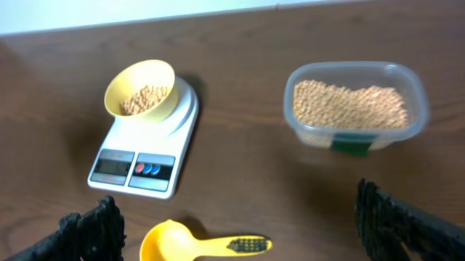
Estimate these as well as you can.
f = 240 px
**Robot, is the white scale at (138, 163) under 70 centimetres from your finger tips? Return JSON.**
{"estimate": true}

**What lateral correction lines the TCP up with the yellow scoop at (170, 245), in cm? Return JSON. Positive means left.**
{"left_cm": 8}

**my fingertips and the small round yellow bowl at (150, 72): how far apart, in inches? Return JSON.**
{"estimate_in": 14}

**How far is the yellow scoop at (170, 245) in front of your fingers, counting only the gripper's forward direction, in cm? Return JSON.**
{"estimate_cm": 14}

